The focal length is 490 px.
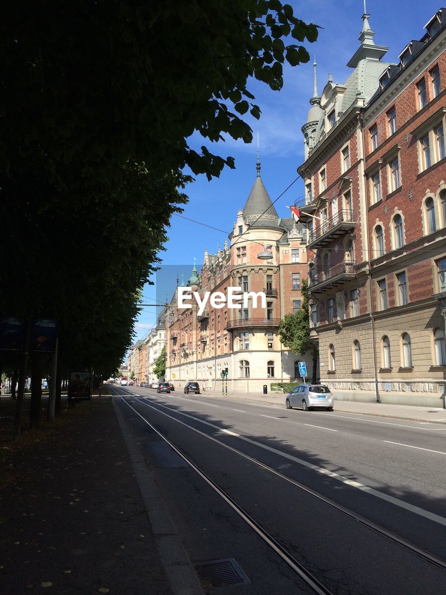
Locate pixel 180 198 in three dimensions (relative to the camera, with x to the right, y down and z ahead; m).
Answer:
(-1.05, -2.48, 12.20)

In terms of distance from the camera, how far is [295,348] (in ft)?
184

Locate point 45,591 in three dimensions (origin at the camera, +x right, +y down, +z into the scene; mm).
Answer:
(-1408, 2325, 3855)

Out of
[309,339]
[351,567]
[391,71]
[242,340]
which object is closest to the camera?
[351,567]

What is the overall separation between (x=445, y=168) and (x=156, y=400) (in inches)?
1169

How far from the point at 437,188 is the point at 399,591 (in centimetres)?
2632

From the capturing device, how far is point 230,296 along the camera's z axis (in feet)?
210

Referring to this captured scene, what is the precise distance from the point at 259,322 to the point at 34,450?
170 ft

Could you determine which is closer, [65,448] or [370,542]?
[370,542]

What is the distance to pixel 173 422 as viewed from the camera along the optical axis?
67.3 feet

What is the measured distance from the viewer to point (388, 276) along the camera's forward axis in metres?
31.3

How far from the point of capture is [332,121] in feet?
133

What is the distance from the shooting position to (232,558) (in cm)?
482

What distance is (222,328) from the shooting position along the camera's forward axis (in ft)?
238

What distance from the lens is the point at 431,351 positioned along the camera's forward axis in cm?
2684

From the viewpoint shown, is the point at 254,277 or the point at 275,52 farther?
the point at 254,277

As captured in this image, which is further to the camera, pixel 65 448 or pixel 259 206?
pixel 259 206

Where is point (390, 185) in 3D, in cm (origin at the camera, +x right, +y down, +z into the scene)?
(1091, -731, 3169)

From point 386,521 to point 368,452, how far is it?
5.47 m

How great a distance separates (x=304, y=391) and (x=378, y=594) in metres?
25.8

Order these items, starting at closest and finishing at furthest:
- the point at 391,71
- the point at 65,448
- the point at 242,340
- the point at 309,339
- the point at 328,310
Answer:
1. the point at 65,448
2. the point at 391,71
3. the point at 328,310
4. the point at 309,339
5. the point at 242,340

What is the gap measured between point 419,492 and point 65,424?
1433 centimetres

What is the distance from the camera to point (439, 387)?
26.2m
